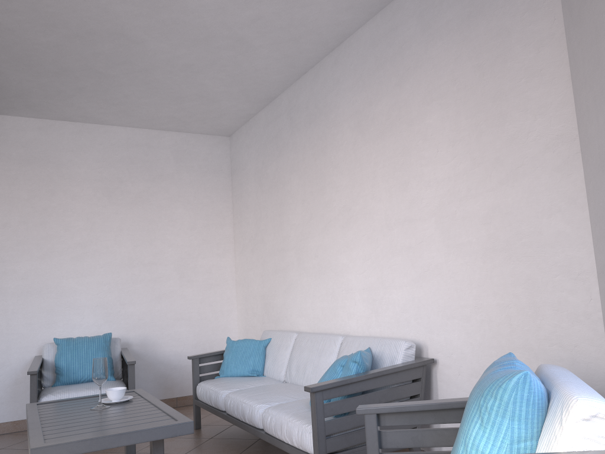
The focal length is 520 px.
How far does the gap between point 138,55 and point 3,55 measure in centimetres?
96

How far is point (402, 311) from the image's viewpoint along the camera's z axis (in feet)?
10.7

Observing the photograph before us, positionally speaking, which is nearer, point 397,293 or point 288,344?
point 397,293

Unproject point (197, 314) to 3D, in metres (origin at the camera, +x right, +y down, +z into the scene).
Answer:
(-1.12, 0.93, 5.55)

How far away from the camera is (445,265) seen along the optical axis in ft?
9.67

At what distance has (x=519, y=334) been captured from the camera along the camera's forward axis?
98.9 inches

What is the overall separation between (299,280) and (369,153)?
4.54 feet

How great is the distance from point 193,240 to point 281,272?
1329 millimetres

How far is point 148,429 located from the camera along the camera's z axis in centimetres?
245

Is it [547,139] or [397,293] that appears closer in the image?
[547,139]

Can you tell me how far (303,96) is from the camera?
445 cm

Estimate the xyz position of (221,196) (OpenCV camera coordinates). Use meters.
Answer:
(-0.91, -0.34, 5.87)

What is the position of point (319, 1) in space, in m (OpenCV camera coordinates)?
(0.11, -1.44, 3.35)

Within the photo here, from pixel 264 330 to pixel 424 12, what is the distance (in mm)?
3212

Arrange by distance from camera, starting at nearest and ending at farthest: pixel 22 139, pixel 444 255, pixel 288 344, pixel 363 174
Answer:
pixel 444 255 → pixel 363 174 → pixel 288 344 → pixel 22 139

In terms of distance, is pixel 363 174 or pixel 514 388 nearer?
pixel 514 388

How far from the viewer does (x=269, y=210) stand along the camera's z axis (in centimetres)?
503

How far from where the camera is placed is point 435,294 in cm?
302

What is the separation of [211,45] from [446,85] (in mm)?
1805

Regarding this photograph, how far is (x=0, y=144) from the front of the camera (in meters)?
4.90

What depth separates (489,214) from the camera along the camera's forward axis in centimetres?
268

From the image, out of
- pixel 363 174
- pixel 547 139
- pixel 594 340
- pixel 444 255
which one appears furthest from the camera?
pixel 363 174

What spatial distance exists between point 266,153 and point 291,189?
66 cm
